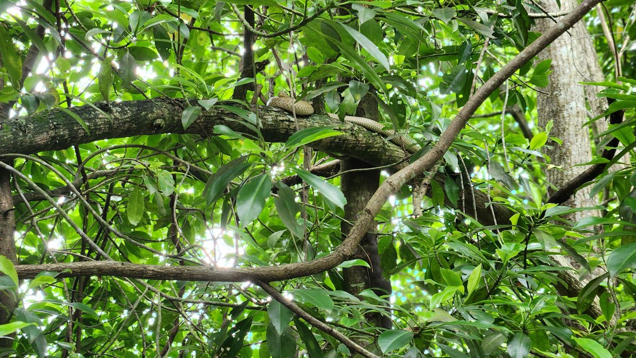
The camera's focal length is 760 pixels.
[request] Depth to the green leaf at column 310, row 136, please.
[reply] 154 cm
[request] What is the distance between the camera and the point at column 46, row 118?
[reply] 189 cm
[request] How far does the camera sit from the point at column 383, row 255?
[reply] 229 cm
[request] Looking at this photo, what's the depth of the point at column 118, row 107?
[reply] 198 cm
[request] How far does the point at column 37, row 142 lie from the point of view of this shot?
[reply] 187 cm
